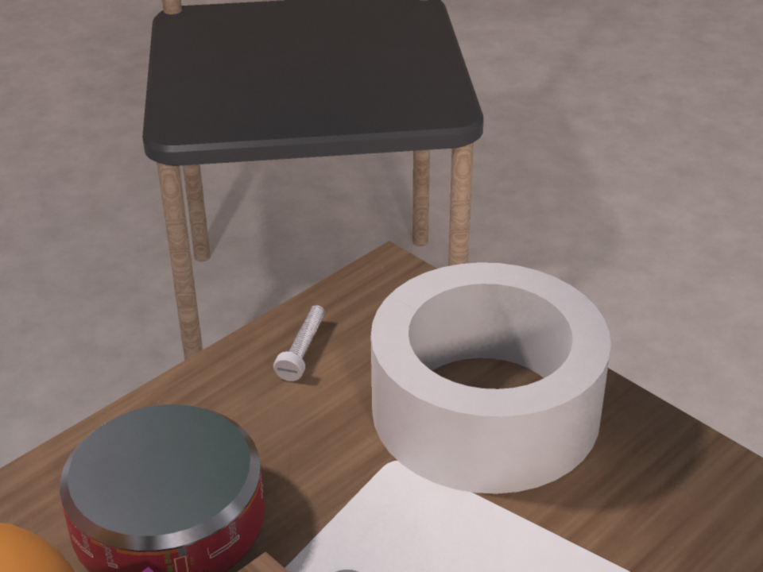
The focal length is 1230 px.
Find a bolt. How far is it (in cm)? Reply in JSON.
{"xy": [292, 358], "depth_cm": 61.1}
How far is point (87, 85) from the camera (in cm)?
262.5
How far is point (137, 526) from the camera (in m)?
0.50
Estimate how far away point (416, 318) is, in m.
0.59
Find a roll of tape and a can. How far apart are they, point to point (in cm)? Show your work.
Roll of tape: at (488, 421), depth ≈ 53.1 cm
Can: at (164, 492), depth ≈ 51.3 cm
Difference across the image ≈ 13.9 cm
Depth difference = 53.1 - 51.3 = 1.8 cm
Straight-line distance = sqrt(difference across the image^2 + depth difference^2) = sqrt(13.9^2 + 1.8^2) = 14.0 cm
